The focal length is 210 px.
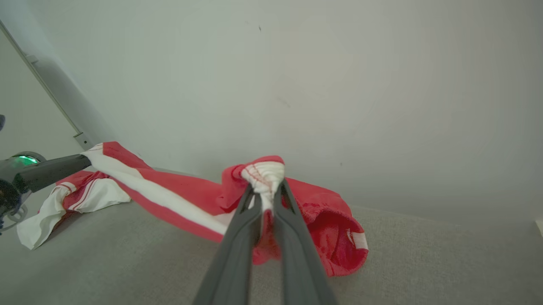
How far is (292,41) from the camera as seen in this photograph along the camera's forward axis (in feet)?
1.312

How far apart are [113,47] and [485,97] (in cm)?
94.2

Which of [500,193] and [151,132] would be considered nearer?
[500,193]

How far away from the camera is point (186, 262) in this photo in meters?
0.272

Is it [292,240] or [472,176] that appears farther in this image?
[472,176]

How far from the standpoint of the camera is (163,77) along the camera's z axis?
2.073ft

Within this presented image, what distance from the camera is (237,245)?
0.065m

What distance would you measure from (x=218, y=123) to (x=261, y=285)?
49.3cm

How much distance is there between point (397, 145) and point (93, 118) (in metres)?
1.294

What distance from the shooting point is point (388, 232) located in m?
0.264

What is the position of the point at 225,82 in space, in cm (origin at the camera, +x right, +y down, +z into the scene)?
(-11.7, -17.7, 53.4)

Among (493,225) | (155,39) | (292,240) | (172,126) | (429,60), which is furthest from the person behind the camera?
(172,126)

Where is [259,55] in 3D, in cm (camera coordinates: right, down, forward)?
(-2.3, -20.8, 44.8)

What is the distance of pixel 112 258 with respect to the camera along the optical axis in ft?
0.985

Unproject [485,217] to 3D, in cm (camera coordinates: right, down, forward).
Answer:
(46.5, 14.4, 43.3)

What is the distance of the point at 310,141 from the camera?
1.711 feet

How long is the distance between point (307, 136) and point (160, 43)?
0.471 metres

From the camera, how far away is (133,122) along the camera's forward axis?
88.0cm

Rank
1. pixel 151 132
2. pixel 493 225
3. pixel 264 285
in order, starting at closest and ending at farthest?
pixel 264 285 < pixel 493 225 < pixel 151 132

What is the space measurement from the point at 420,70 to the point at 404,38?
5.8 centimetres

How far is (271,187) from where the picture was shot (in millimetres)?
92

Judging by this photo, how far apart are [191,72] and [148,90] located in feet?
0.788

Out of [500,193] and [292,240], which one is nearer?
[292,240]
